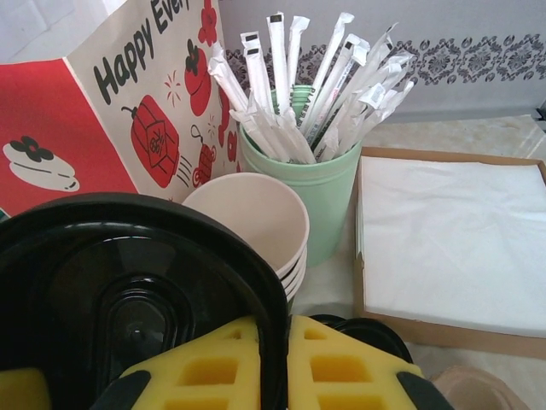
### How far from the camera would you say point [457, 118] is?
About 53.6 cm

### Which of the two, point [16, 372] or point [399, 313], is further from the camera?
Point [399, 313]

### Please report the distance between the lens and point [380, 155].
About 40.2 cm

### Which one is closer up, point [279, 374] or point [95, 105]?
Point [279, 374]

